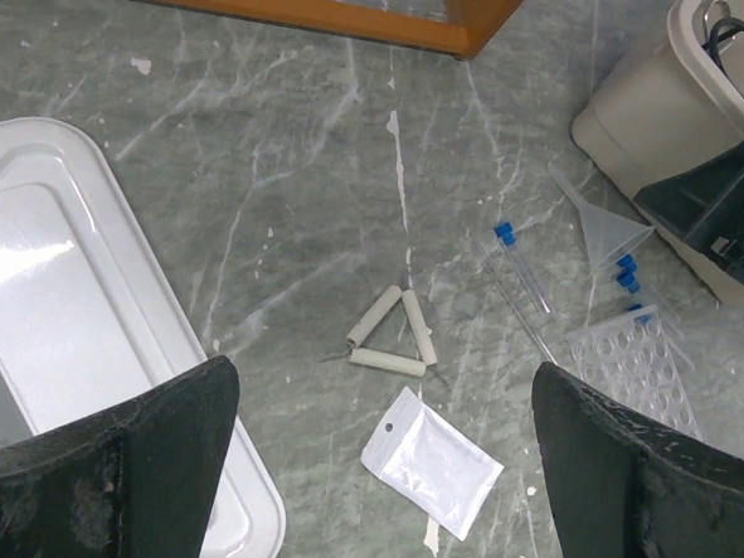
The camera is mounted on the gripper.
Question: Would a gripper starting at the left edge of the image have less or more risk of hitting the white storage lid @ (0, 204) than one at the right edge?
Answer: More

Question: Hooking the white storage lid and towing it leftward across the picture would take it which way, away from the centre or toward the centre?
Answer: Away from the centre

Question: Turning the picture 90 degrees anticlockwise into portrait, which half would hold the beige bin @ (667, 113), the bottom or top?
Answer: Top

